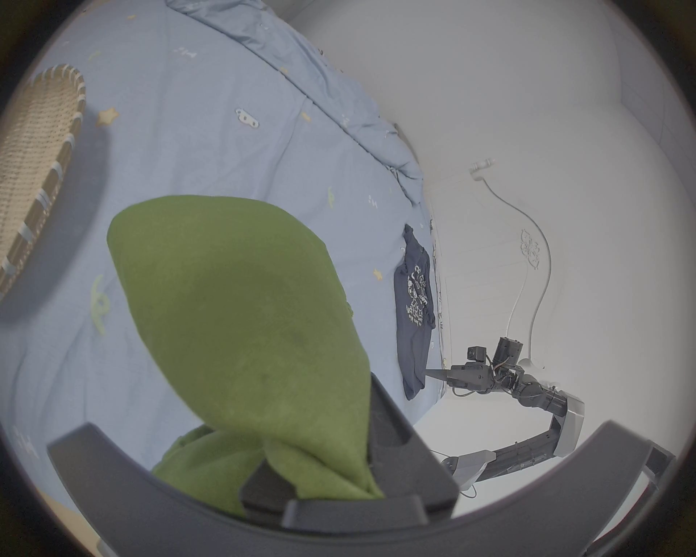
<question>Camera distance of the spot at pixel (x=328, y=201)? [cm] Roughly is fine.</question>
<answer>38 centimetres.</answer>
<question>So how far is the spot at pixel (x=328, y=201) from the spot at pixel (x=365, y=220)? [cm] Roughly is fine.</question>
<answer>14 centimetres.</answer>
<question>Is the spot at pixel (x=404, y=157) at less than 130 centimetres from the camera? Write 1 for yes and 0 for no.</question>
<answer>1</answer>
